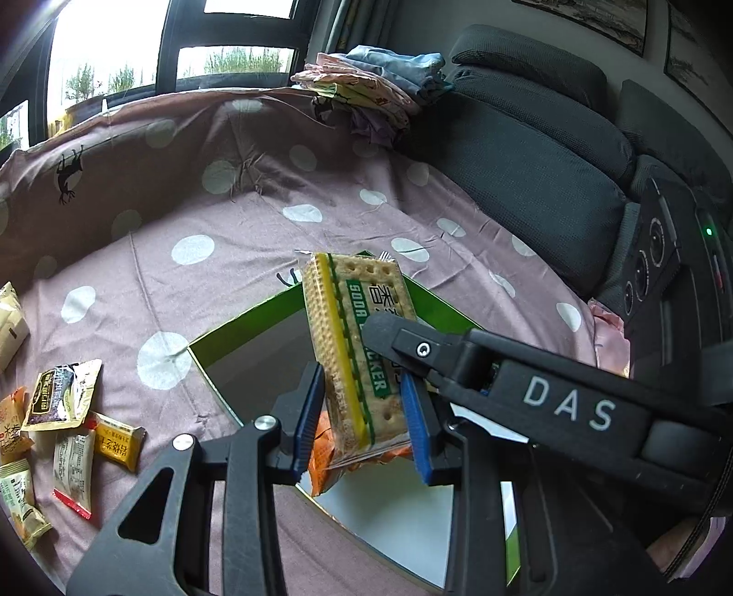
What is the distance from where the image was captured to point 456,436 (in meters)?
0.071

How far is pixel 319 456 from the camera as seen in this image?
159 mm

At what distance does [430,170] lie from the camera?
66.1 cm

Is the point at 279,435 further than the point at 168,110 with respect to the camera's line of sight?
No

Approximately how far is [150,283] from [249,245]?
154 mm

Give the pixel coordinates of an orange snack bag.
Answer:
(327,463)

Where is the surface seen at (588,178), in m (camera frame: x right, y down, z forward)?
(0.576, -0.317, 0.514)

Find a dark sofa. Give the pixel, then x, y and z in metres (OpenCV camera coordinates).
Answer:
(540,151), at (0.463, -0.396, 0.569)

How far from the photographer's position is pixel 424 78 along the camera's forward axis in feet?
1.878

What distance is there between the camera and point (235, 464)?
0.057 metres

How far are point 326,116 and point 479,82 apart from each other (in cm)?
54.1

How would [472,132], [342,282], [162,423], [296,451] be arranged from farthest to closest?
[472,132] → [162,423] → [342,282] → [296,451]

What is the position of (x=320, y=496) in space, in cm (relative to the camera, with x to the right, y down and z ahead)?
(-3.6, 15.2, 17.7)

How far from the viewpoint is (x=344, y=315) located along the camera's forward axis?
127 millimetres

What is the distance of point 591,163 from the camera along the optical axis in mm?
545

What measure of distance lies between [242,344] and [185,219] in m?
0.317

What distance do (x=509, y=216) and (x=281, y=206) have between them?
0.511m

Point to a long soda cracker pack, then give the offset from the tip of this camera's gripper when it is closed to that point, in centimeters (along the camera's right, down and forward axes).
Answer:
(355, 348), offset (-0.5, -1.4, -1.1)

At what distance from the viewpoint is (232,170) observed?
0.452 meters

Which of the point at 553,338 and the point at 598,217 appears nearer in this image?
the point at 553,338
